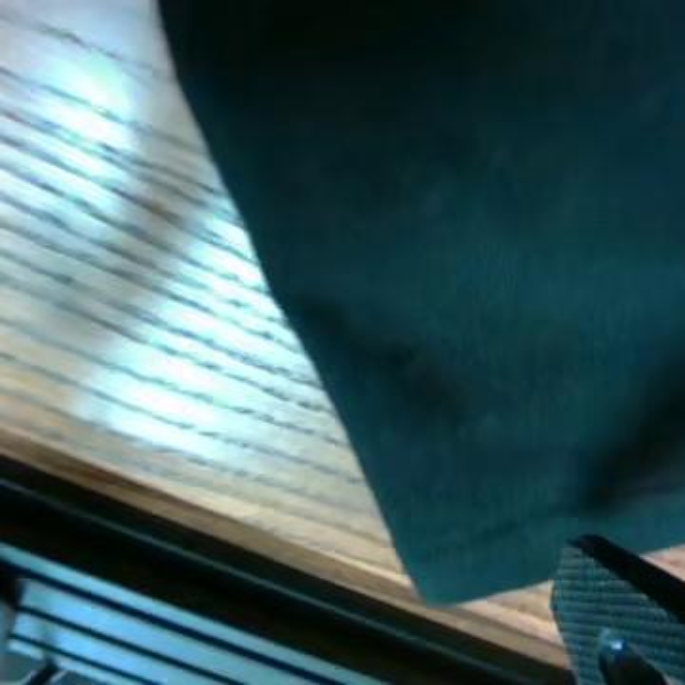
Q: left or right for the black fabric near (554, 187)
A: Right
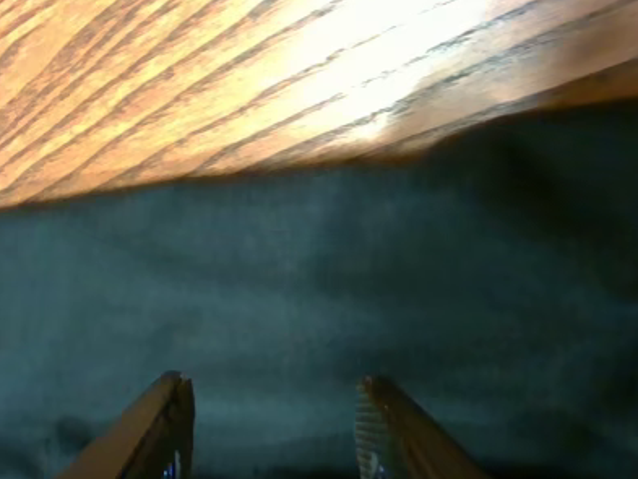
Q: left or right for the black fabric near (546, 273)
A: Right
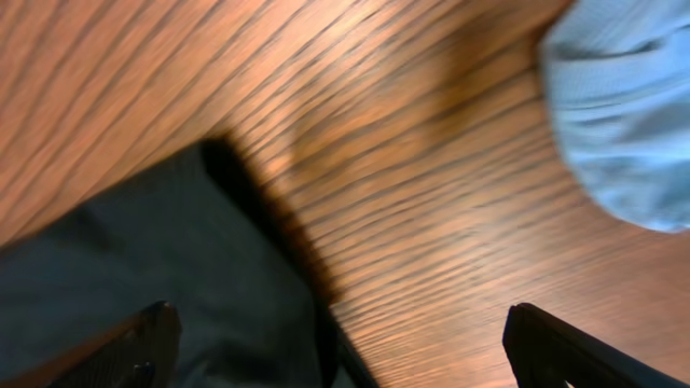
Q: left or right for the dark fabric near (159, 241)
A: Left
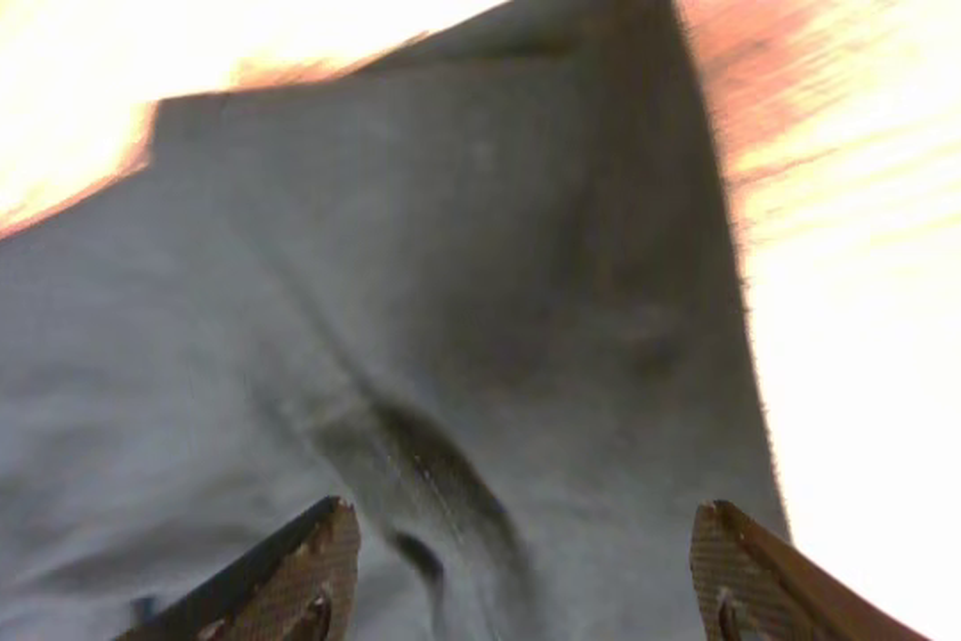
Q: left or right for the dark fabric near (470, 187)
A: Left
